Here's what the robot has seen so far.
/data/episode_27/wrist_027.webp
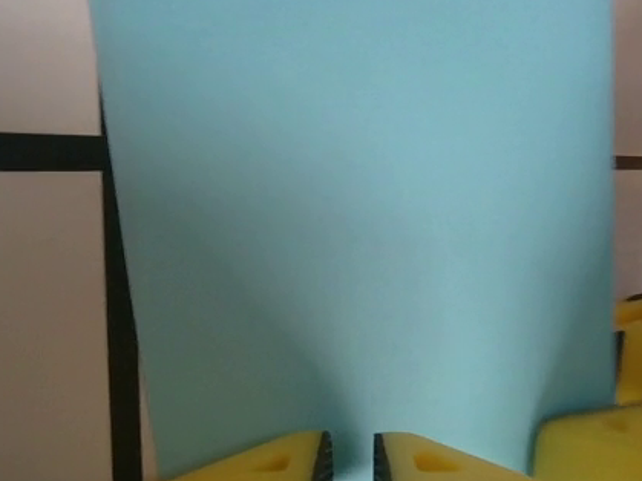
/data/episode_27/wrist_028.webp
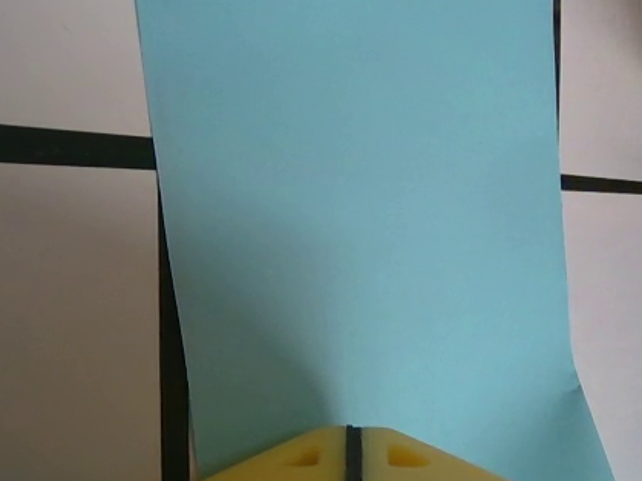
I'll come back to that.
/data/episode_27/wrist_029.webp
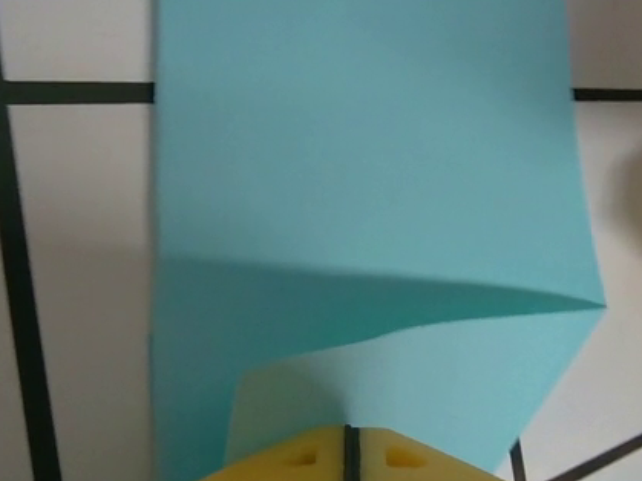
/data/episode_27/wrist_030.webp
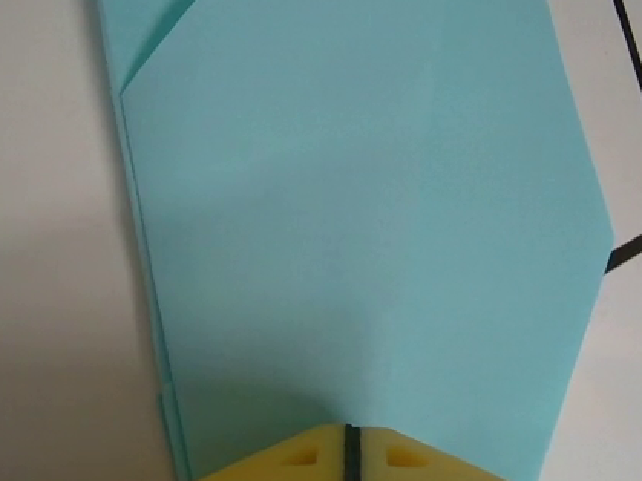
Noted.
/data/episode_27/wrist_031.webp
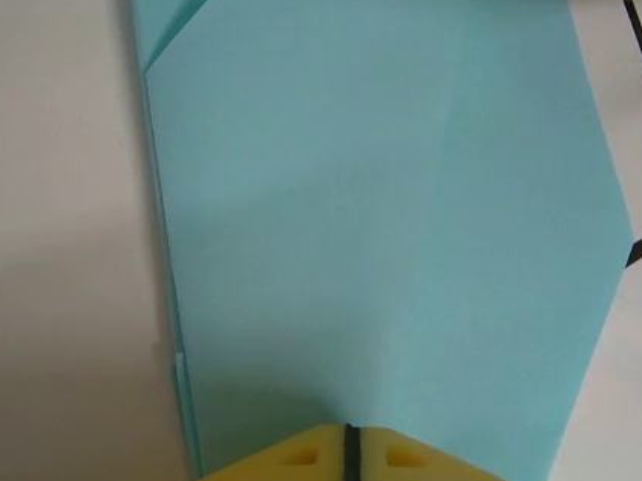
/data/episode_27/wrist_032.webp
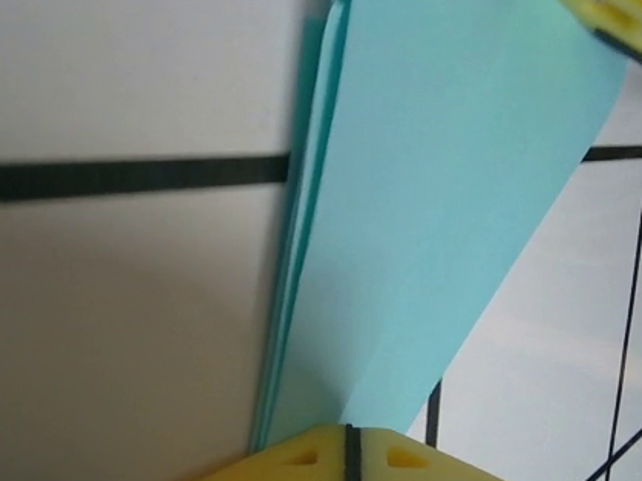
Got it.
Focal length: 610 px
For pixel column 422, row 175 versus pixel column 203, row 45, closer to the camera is pixel column 203, row 45.
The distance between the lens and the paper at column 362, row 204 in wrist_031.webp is 10.6 cm.
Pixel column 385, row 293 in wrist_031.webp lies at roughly 10.6 cm from the camera.
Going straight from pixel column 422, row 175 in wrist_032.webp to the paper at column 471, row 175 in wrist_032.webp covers 1.4 cm.
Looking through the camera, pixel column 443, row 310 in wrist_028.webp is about 11.7 cm away.
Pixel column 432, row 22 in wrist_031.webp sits 11.8 cm from the camera.
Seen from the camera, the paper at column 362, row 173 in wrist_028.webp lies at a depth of 10.0 cm.
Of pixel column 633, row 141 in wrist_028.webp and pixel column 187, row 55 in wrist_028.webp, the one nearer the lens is pixel column 187, row 55 in wrist_028.webp.
